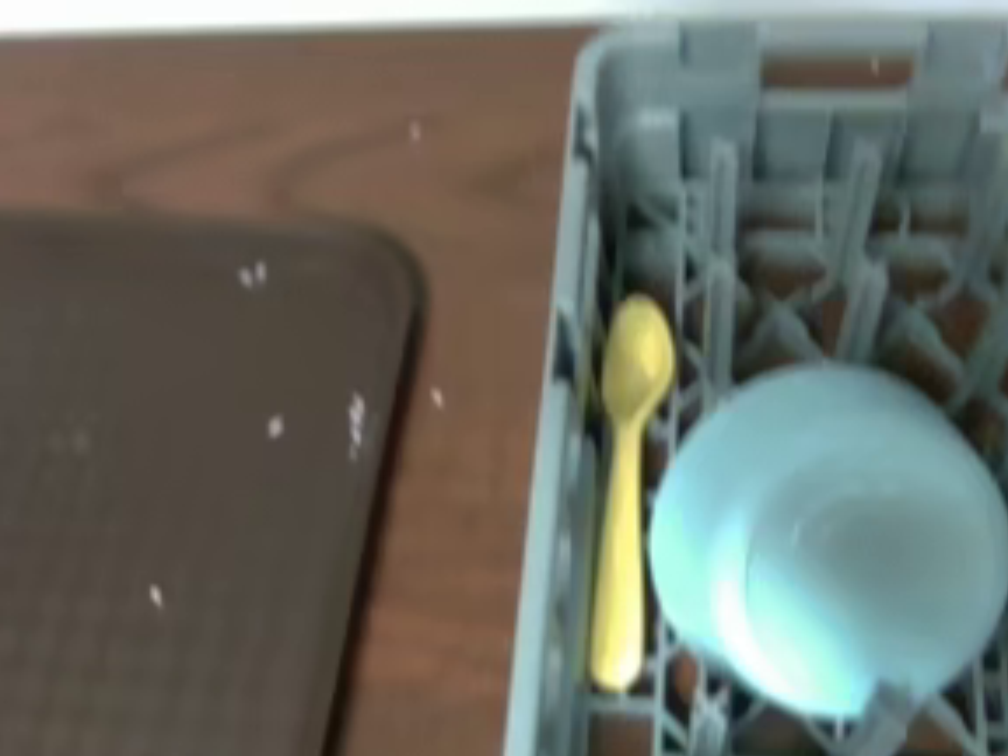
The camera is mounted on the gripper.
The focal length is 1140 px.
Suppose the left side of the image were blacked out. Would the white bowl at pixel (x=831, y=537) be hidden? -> no
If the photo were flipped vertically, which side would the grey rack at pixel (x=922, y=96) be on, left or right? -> right
